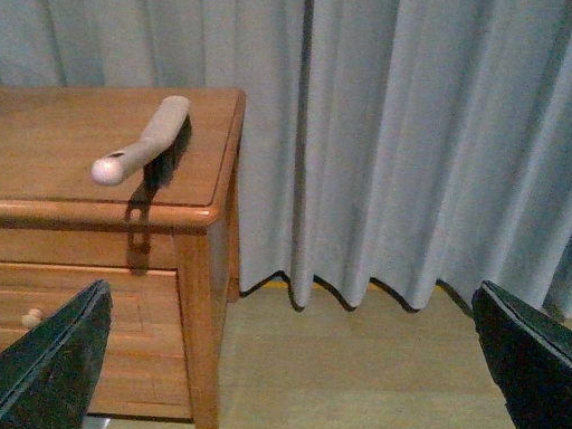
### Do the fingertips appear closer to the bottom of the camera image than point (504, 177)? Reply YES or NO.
YES

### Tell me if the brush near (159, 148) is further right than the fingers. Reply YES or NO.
NO

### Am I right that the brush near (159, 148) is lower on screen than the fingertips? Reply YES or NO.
NO

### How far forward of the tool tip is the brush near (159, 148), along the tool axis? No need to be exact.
34 centimeters

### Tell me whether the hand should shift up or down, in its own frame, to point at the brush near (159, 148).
down

